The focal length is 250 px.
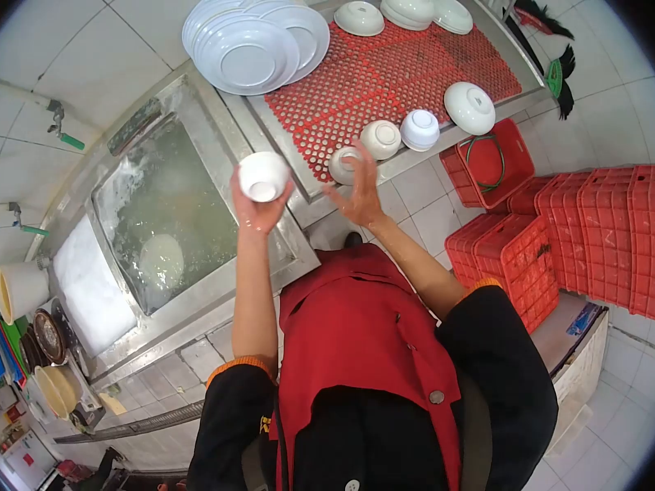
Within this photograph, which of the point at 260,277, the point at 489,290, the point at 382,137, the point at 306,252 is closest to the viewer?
the point at 489,290

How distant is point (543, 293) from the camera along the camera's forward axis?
0.945 m

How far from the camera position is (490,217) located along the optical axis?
4.271 feet

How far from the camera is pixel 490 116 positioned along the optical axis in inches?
21.25

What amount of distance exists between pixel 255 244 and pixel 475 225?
1.407m

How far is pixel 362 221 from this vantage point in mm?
475

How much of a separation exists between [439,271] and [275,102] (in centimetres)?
53.4

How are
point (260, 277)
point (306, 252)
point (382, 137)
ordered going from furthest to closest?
point (306, 252) → point (382, 137) → point (260, 277)

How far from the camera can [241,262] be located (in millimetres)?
428

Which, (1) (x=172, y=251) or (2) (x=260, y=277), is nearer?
(2) (x=260, y=277)

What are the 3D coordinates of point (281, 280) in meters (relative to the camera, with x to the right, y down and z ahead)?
(-0.107, 0.081, 0.574)

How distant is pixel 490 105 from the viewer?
0.521m

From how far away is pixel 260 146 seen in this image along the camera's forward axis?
54.8 centimetres

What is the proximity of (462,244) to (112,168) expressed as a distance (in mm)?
1639

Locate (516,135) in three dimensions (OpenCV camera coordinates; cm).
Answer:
(125.5, -73.3, 119.5)

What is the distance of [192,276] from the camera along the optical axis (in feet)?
1.974

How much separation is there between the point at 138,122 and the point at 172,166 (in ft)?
0.560

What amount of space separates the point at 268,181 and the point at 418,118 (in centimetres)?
36.4

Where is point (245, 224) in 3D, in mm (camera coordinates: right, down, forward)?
(-146, -39, 433)

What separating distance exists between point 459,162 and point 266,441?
1.482 m

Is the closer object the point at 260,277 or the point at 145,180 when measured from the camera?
the point at 260,277

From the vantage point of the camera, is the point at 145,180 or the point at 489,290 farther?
the point at 145,180

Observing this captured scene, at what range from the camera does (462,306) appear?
1.135 feet
